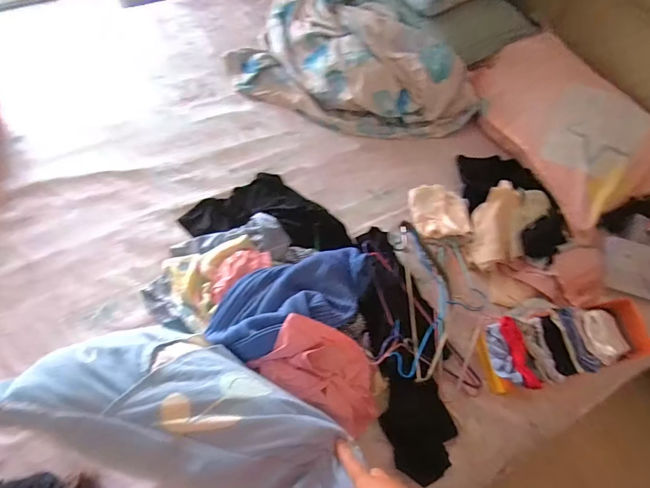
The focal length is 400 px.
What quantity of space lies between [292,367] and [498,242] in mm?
618

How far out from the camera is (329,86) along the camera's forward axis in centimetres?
123.8

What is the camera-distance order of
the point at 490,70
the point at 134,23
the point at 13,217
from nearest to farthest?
1. the point at 13,217
2. the point at 490,70
3. the point at 134,23

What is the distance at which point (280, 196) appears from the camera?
1.090m

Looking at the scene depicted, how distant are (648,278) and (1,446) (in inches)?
60.68

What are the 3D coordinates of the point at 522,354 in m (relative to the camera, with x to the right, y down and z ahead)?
(0.419, 0.235, 0.812)

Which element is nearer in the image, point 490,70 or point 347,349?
point 347,349

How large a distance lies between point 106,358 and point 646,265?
1.252 metres

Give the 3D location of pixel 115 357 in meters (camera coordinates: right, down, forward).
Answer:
(-0.289, 0.159, 0.537)

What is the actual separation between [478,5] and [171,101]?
1.036m

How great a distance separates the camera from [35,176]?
1090 millimetres

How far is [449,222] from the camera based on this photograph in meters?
1.055

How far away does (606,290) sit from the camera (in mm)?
996

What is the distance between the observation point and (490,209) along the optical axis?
3.328 feet

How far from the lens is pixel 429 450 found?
777mm

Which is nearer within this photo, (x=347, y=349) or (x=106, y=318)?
(x=347, y=349)

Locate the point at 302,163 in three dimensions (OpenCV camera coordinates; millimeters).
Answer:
(-63, -228, 1174)

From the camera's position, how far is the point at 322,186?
115.1 cm

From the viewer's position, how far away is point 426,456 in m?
0.770

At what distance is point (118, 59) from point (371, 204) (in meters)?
0.992

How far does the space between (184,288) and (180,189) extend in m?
0.300

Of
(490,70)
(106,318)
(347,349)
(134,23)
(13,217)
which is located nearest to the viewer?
(347,349)

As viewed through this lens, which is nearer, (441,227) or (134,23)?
(441,227)
